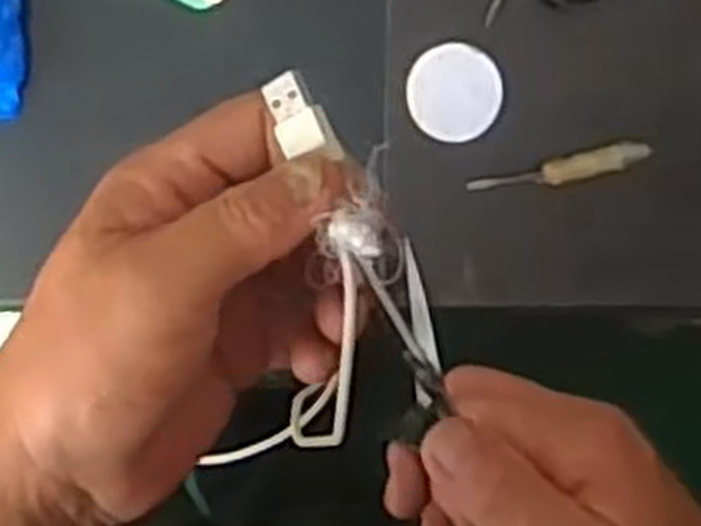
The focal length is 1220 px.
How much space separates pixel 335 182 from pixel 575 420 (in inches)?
4.67

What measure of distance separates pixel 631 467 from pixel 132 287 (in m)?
0.169

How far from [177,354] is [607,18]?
1.287 ft

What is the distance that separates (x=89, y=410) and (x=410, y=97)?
1.170 feet

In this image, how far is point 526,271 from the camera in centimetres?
65.7

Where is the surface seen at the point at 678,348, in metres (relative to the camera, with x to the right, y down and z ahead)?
(0.421, 0.110, 1.560)

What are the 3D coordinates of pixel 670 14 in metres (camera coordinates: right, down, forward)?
(0.168, -0.130, 0.644)

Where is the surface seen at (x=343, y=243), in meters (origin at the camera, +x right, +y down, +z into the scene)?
(-0.002, -0.005, 0.336)

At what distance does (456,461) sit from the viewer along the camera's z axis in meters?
0.369

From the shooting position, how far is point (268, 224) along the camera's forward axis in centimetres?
32.8

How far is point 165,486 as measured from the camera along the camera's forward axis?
36.7 centimetres

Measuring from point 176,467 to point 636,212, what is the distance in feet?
1.206

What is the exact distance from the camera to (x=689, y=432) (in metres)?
1.557

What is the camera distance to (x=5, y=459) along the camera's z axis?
0.331 metres

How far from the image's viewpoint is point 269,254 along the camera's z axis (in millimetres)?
329

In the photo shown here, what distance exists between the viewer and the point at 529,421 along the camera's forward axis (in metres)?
0.388

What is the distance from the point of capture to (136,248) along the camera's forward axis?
32.9 cm
